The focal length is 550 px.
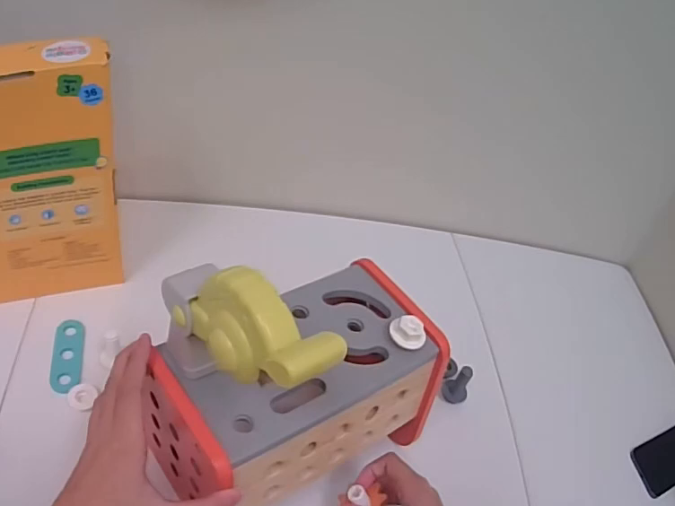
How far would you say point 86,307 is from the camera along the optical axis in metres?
0.64

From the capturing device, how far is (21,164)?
0.50 m

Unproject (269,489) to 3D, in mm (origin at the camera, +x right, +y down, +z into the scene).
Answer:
(-52, 196, 427)

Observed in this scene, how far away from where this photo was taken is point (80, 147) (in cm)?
52.5

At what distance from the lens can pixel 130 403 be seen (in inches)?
14.53

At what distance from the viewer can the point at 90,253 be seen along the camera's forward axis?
0.62 m

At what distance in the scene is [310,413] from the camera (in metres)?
0.42

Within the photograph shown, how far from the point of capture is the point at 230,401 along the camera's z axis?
1.309ft

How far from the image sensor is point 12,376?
533 mm

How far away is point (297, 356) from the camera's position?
0.27 meters
